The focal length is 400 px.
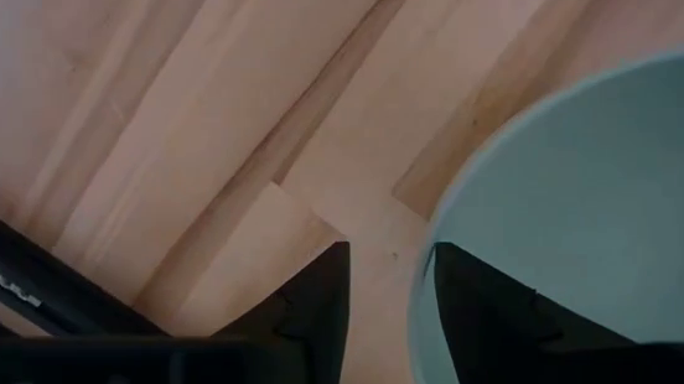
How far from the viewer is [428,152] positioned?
0.588 feet

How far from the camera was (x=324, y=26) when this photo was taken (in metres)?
0.173

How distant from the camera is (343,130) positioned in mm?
181

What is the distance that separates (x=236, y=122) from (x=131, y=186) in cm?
6.2

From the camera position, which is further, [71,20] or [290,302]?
[71,20]

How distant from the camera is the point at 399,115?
177 millimetres

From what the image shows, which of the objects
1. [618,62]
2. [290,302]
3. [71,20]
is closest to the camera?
[290,302]

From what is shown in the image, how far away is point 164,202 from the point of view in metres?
0.197

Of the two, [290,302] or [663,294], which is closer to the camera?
[290,302]

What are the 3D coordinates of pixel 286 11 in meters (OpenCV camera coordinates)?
(-0.023, -0.077, 0.173)

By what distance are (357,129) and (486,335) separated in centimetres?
12.3

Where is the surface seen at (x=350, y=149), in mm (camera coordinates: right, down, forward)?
(4, -19, 183)

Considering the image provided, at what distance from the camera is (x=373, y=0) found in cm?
16.8

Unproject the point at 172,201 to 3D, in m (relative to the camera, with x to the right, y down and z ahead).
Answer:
(-0.081, 0.005, 0.197)

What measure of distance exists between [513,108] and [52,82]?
0.209m

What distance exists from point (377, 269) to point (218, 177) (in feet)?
0.285

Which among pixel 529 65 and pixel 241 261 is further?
pixel 241 261

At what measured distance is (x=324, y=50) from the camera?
175mm

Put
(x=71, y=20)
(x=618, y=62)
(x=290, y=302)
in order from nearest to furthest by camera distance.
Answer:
(x=290, y=302), (x=618, y=62), (x=71, y=20)

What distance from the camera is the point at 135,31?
0.181 m

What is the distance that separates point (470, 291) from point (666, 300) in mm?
155

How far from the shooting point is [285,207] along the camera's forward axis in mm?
192

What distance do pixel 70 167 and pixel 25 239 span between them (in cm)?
4.6
